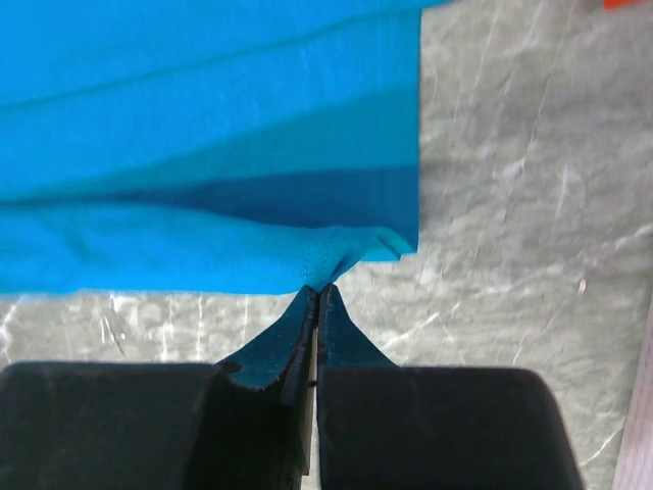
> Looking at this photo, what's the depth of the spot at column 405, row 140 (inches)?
~8.2 in
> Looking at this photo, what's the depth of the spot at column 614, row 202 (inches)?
~8.1 in
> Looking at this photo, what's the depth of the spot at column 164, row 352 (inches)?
~12.6 in
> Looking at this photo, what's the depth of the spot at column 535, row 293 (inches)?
~9.3 in
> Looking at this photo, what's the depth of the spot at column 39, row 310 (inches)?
~12.8 in
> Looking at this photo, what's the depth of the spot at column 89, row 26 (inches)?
~8.2 in
